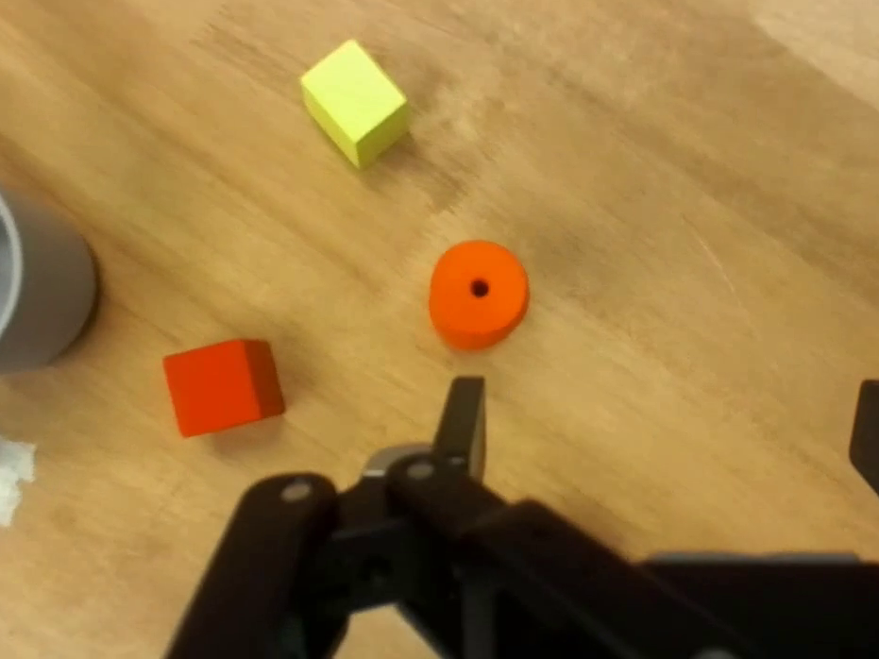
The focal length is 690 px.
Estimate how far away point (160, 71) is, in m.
0.301
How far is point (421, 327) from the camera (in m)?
0.300
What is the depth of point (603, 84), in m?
0.308
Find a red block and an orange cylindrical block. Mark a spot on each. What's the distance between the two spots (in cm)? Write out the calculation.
Red block: pixel (223, 387), depth: about 26.8 cm
Orange cylindrical block: pixel (478, 295), depth: about 26.7 cm
Offset in the image plane: about 10.5 cm
Depth offset = 26.8 - 26.7 = 0.1 cm
Distance = sqrt(offset in the image plane^2 + depth offset^2) = sqrt(10.5^2 + 0.1^2) = 10.5 cm
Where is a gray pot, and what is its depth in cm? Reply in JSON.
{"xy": [56, 280], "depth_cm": 26.2}
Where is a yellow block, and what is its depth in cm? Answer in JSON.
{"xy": [357, 104], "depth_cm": 27.5}
